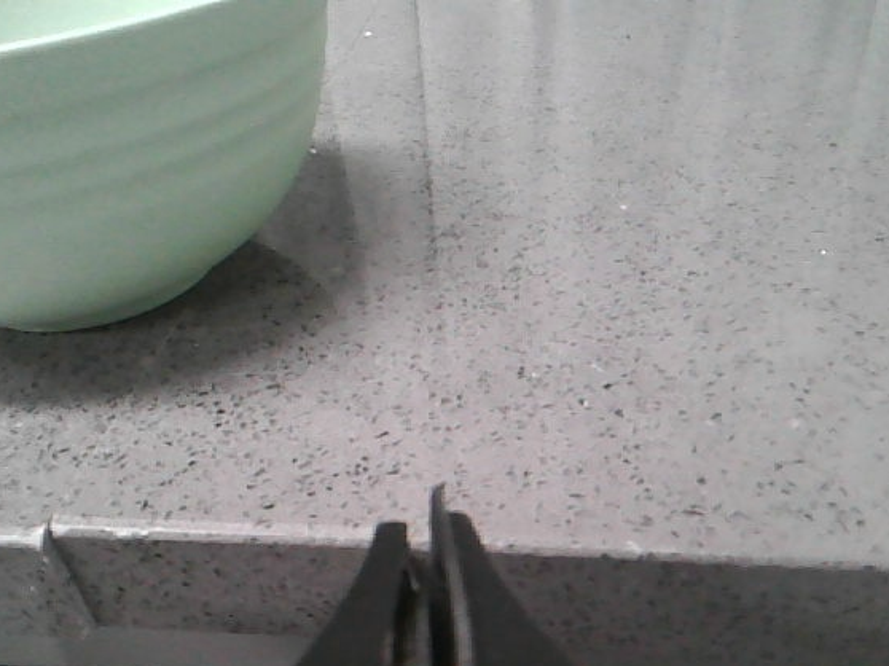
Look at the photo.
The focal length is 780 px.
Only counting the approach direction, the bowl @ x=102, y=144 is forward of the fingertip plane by 9 cm.
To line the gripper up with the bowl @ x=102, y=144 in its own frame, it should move 7 cm left and 5 cm up.
